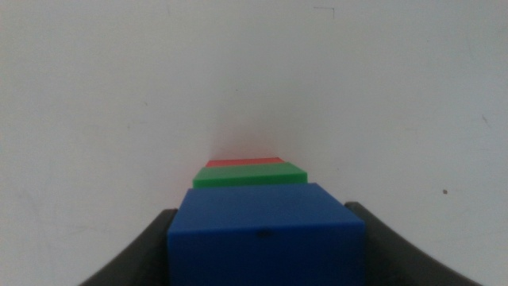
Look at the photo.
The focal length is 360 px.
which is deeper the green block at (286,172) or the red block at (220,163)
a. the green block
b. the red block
b

